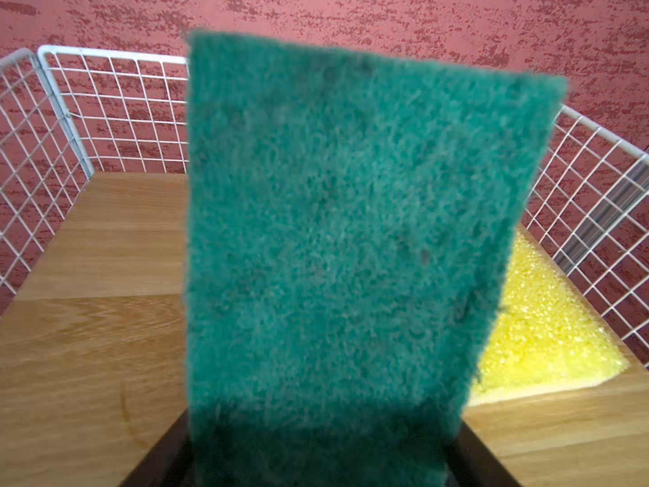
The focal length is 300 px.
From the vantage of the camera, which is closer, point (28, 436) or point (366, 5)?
point (28, 436)

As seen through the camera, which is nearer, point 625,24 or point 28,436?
point 28,436

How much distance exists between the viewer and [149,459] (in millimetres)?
69

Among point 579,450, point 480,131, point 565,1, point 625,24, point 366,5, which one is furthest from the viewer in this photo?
point 625,24

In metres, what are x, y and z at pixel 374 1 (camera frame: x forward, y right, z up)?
(0.282, 0.047, 0.215)

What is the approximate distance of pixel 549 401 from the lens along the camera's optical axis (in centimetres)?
13.4

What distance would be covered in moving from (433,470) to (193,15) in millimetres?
343

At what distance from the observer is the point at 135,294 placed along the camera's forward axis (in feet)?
0.461

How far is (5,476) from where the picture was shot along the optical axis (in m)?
0.093

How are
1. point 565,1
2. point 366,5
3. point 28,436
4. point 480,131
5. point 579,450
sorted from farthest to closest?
point 565,1 → point 366,5 → point 579,450 → point 28,436 → point 480,131

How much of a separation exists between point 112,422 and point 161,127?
12.17 inches

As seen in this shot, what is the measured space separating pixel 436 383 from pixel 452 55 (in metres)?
0.366

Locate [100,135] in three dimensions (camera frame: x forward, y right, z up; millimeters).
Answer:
(328, -250, 113)

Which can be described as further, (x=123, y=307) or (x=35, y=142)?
(x=35, y=142)

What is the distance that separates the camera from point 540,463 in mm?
118

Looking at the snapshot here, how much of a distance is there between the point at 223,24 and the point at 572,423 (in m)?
0.356

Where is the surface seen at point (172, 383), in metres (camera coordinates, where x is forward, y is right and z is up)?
(0.117, -0.059, -0.050)

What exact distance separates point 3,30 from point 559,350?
1.481 ft

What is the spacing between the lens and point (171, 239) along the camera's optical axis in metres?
0.166

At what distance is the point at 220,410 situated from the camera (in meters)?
0.064

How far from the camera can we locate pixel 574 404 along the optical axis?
0.442 ft

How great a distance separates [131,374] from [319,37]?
30.6 cm

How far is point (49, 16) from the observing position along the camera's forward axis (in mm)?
251
